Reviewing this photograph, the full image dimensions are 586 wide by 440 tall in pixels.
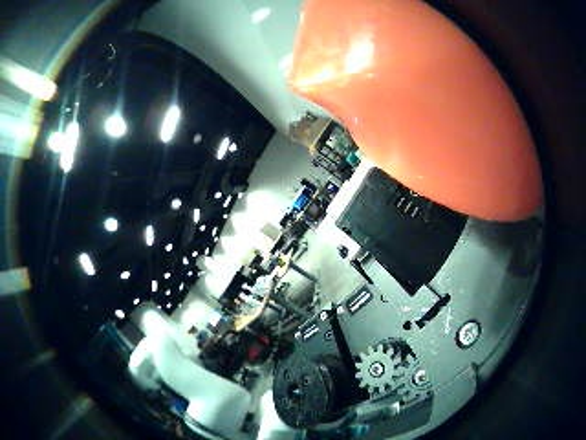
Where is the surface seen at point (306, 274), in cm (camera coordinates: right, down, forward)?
(28.2, 101.0, 237.0)

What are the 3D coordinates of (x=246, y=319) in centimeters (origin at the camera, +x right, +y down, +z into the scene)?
(-55.1, 126.4, 142.4)

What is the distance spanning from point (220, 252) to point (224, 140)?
5424 mm

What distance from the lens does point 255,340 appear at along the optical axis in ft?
4.540

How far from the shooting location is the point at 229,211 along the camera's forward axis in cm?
647.6

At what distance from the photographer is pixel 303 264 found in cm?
360.8

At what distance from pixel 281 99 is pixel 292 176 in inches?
141.65

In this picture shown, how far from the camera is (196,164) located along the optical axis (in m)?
3.251

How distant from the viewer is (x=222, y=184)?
4668 mm

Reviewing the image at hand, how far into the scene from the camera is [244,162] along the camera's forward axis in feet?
17.148

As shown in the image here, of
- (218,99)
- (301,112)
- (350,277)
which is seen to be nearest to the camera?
(350,277)

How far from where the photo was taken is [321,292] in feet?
6.604

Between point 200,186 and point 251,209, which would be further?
point 251,209

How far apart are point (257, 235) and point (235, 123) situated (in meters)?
4.508

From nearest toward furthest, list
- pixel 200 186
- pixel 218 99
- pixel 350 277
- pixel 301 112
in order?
pixel 350 277 < pixel 301 112 < pixel 218 99 < pixel 200 186

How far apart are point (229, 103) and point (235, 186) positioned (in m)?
3.353

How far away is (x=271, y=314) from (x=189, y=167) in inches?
172.41

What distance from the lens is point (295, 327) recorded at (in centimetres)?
189.6

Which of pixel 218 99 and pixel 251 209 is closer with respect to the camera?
pixel 218 99

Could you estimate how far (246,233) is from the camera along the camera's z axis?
247.51 inches

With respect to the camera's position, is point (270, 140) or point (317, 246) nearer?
point (317, 246)

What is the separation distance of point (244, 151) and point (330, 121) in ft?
13.429

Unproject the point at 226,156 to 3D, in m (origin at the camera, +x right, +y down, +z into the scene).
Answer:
(-2.157, -2.027, 4.146)
